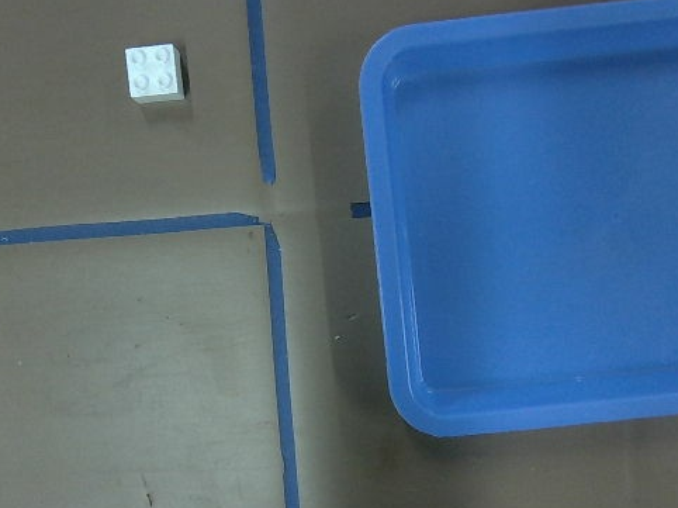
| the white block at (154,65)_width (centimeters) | 3 |
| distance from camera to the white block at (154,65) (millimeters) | 430 |
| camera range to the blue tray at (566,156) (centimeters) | 44 |
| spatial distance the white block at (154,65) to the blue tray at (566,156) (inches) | 11 |
